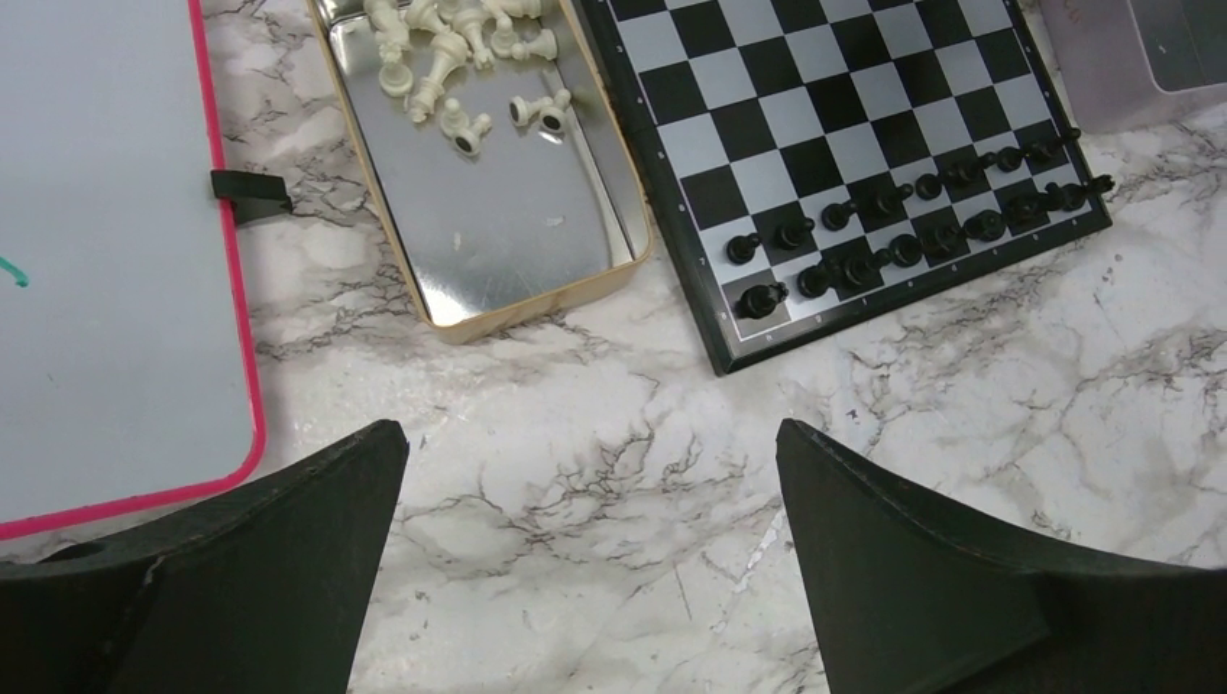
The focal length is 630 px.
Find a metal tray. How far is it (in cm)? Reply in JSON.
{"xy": [517, 227], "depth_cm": 34.1}
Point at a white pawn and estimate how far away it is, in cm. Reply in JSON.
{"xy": [543, 46], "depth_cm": 34.6}
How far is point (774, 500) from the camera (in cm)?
35.1
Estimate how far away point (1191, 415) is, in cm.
41.0
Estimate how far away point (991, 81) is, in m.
0.393
